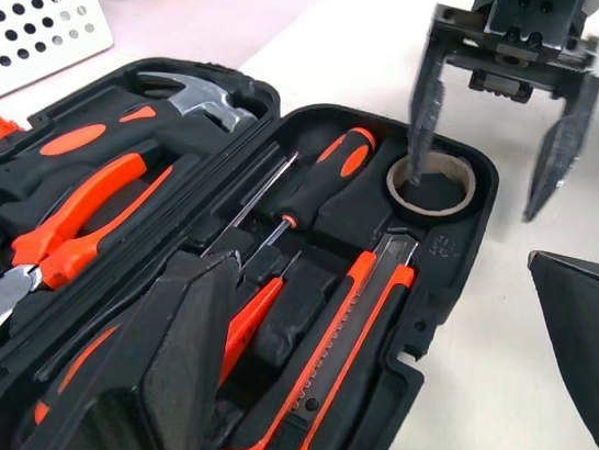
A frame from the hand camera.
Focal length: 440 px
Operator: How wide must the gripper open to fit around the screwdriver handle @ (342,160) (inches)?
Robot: 0.8 in
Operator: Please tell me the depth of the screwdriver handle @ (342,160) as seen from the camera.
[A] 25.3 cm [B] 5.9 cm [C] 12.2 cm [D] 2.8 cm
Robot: A
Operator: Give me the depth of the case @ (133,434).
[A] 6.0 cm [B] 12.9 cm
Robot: A
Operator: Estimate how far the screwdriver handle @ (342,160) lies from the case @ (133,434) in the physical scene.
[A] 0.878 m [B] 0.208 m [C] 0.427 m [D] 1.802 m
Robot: B
